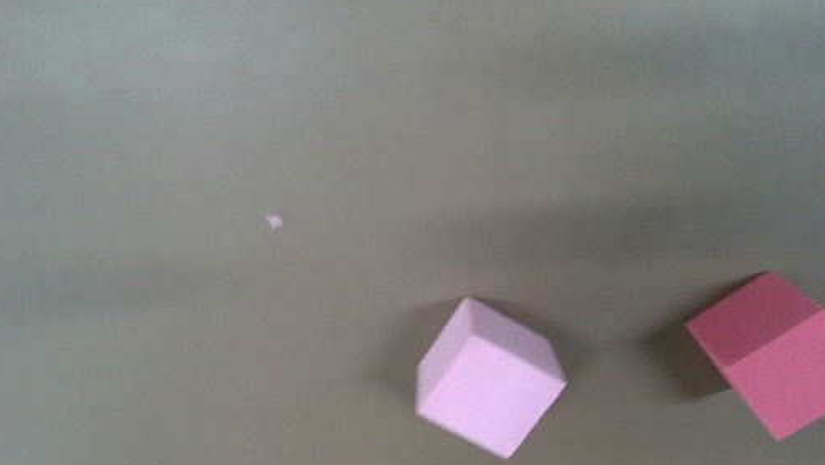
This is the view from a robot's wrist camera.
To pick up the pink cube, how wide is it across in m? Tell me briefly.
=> 0.080 metres or so.
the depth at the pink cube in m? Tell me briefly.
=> About 0.360 metres.
